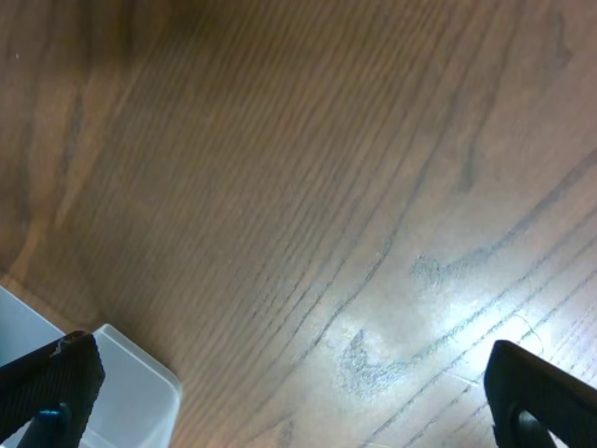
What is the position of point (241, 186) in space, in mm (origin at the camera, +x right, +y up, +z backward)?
(-31, 21, -220)

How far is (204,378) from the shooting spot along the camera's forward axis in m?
0.249

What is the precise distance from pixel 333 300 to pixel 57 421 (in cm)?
16.8

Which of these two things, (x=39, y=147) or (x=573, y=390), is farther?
(x=39, y=147)

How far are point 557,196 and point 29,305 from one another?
1.018ft

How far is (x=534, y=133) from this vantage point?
0.686 ft

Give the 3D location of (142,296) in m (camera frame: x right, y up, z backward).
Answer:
(-0.093, -0.043, -0.237)

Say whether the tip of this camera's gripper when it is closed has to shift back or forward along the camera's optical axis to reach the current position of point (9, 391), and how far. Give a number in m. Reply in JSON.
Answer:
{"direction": "back", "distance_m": 0.029}

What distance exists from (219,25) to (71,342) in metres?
0.171

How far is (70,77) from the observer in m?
0.209

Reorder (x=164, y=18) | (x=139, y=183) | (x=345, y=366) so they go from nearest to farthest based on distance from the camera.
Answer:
(x=164, y=18) < (x=139, y=183) < (x=345, y=366)

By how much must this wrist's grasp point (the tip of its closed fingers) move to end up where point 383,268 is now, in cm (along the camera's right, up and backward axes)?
(5.1, 1.0, -13.4)

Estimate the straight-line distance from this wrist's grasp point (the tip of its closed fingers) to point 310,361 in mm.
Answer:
157

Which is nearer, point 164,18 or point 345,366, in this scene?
point 164,18

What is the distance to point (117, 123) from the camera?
0.214 meters

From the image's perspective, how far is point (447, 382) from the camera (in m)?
0.244

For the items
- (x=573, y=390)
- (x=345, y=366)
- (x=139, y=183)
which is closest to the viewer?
(x=573, y=390)

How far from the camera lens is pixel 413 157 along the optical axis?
214 mm

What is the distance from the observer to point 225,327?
24.1cm

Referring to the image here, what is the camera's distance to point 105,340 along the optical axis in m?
0.240

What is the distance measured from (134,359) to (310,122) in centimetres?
17.5

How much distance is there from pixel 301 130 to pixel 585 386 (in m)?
0.168

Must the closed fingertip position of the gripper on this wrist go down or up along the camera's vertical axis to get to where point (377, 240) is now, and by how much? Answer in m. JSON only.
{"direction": "up", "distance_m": 0.025}

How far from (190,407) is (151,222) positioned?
0.401ft

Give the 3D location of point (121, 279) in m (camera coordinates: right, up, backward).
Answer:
(-0.105, -0.033, -0.235)

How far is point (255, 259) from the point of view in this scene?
23.0 cm
